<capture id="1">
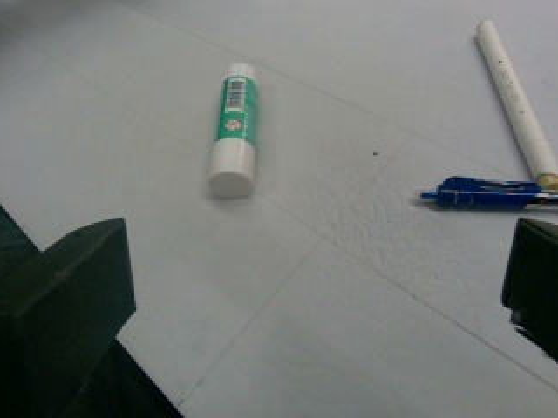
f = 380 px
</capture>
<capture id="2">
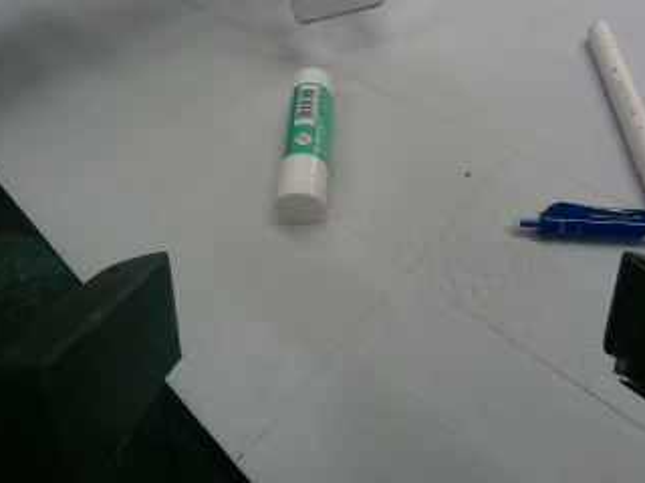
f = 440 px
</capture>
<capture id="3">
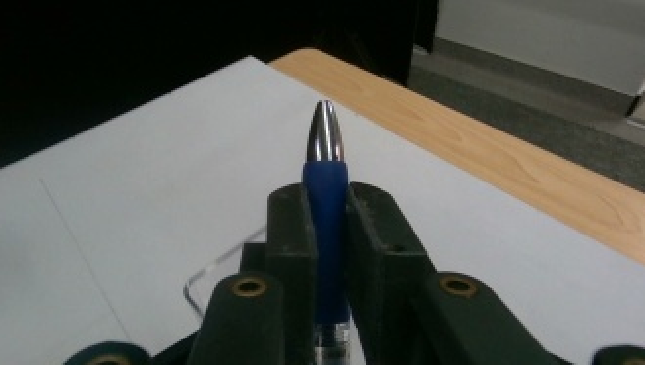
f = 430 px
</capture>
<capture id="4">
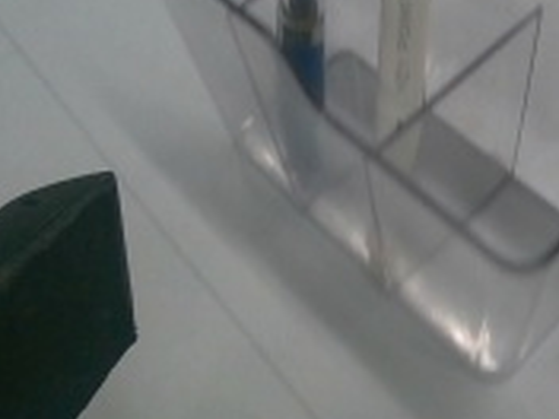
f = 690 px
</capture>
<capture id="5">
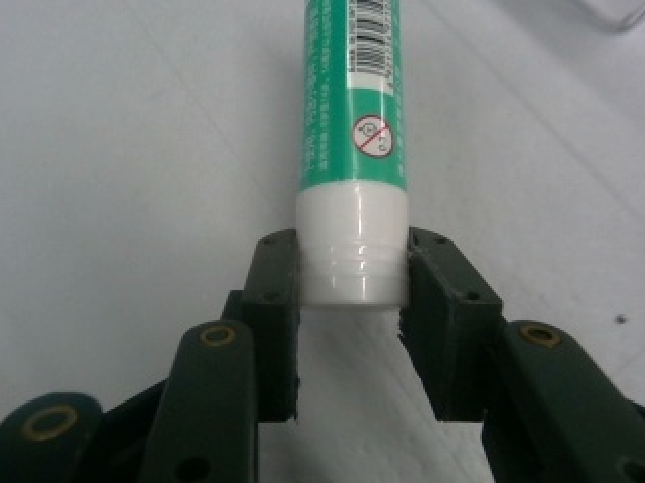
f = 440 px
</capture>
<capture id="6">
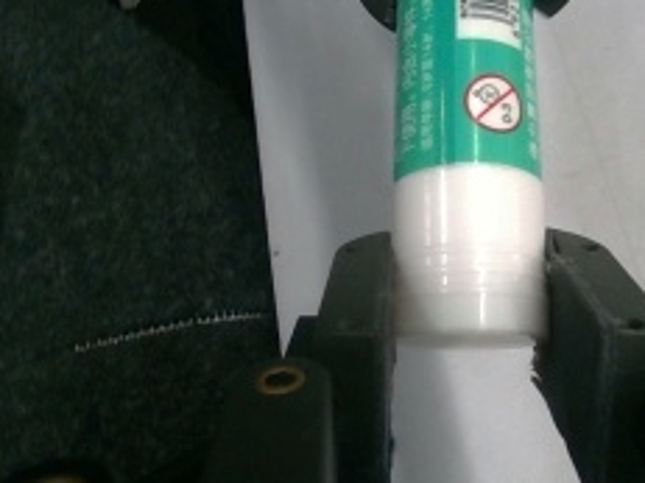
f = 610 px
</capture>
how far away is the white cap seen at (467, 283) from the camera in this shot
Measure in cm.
8.8 centimeters.

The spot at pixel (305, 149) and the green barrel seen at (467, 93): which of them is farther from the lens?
The spot at pixel (305, 149).

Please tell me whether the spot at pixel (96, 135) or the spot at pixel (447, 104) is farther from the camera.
The spot at pixel (96, 135).

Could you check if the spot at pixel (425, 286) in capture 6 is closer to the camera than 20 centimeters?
Yes.

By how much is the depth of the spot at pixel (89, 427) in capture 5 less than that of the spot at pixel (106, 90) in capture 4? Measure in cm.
22.1 centimeters.

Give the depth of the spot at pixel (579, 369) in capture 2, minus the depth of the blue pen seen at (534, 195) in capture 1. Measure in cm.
-2.6 centimeters.

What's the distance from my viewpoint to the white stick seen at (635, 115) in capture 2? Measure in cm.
21.4 centimeters.

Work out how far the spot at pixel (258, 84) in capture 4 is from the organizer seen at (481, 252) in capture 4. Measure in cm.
7.2 centimeters.

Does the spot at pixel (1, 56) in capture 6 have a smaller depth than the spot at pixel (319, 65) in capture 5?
No.

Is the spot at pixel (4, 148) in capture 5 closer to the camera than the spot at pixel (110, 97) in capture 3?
Yes.

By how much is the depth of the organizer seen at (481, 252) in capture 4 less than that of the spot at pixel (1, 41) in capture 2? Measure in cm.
27.2 centimeters.

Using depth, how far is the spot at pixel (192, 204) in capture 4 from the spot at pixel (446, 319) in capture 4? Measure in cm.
9.7 centimeters.

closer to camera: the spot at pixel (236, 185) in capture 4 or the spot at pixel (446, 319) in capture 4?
The spot at pixel (446, 319) in capture 4.

